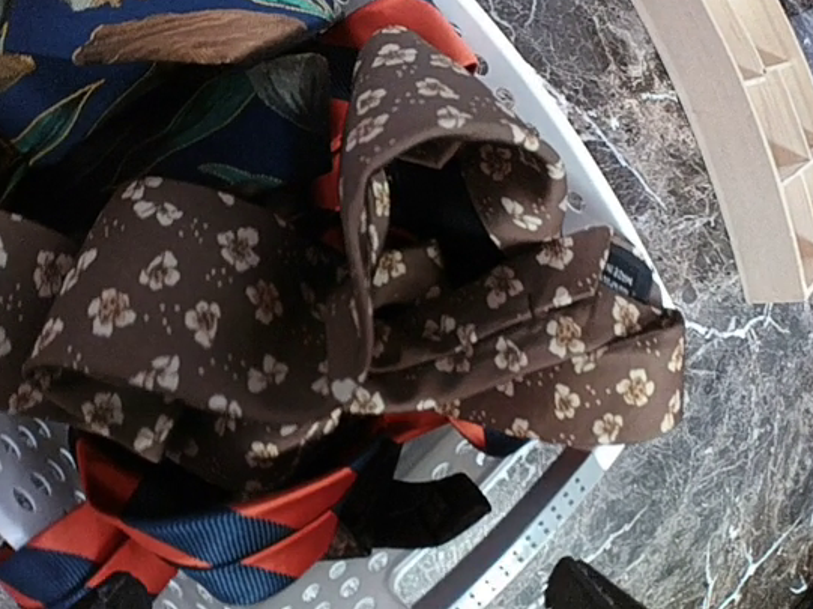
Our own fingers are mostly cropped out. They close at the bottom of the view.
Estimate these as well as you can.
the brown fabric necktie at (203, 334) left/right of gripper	left
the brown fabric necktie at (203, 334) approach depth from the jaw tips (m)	0.04
